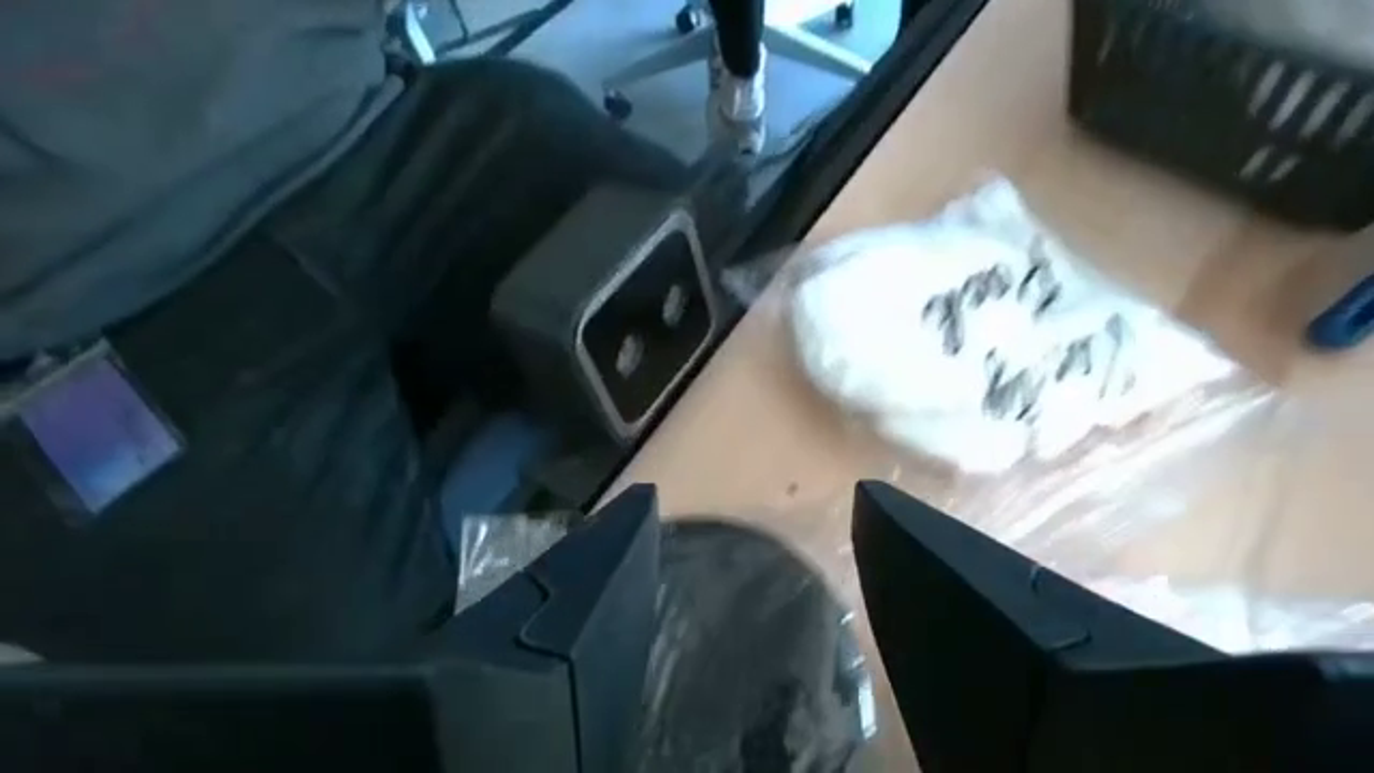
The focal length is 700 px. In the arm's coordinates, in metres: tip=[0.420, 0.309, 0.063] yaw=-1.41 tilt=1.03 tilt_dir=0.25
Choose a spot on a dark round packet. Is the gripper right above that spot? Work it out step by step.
Dark round packet: at (739, 643)
Going straight down, the gripper lands at: (787, 624)
Error right in the picture: about -0.011 m
Error up in the picture: about -0.003 m
Picture right, in the arm's axes = (cos(yaw), sin(yaw)) = (cos(-1.41), sin(-1.41)) = (0.160, -0.987)
Picture up, in the arm's axes = (-sin(yaw), cos(yaw)) = (0.987, 0.160)
Move = error right * picture right + error up * picture up = -0.011 * (0.160, -0.987) + (-0.003) * (0.987, 0.160) = (-0.005, 0.010) m
Target = tip + move = (0.420, 0.309) + (-0.005, 0.010) = (0.415, 0.319) m
Distance to move = sqrt((-0.005)^2 + 0.010^2) = 0.011 m
Lined up (within 0.02 m)? 0.011 < 0.02, so yes
